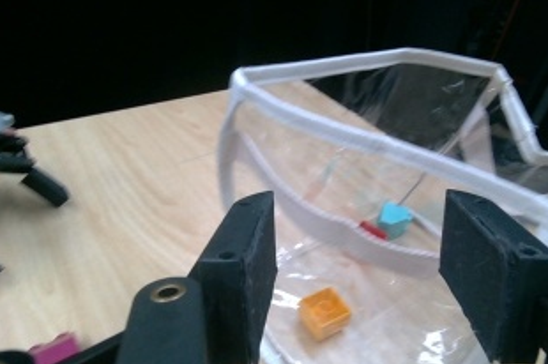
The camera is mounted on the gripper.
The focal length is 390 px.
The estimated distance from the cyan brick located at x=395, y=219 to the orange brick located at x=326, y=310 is 5 inches.
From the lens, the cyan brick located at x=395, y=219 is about 16 inches away.
